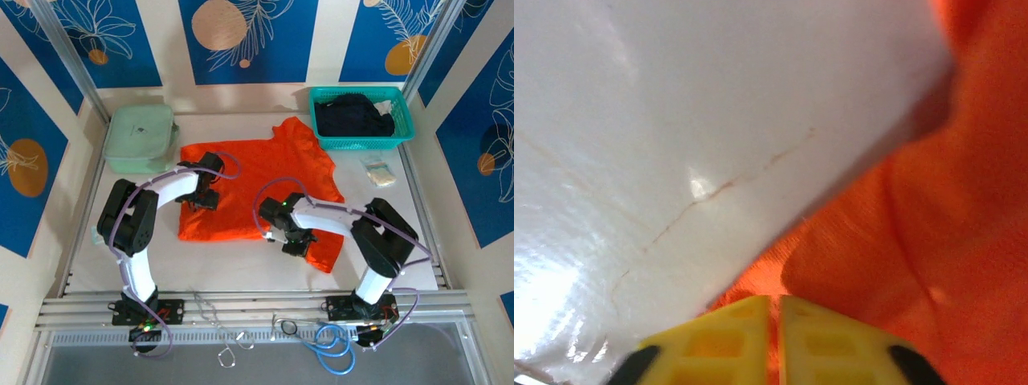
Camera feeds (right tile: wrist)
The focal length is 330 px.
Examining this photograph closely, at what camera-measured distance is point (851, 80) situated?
67 millimetres

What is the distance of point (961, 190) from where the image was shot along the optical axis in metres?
0.077

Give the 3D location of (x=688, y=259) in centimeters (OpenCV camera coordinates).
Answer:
(-2.5, 2.0, 9.9)

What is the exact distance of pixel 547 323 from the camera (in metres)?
0.117

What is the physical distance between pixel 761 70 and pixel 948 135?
0.146 feet

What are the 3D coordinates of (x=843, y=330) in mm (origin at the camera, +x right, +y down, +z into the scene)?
(16, 30, 71)

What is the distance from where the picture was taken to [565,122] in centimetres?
6.9

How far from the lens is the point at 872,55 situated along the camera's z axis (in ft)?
0.211

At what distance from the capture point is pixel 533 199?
8.1 cm

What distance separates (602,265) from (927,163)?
0.313 feet

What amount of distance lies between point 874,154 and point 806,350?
4.7 cm

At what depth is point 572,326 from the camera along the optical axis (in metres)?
0.120

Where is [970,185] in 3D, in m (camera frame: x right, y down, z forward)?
(0.047, -0.002, 0.076)

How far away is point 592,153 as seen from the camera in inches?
2.92

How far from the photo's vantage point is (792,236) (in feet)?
0.303

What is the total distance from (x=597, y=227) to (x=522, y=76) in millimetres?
41

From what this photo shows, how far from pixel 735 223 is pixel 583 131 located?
4.3 cm

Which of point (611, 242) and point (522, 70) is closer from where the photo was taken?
point (522, 70)
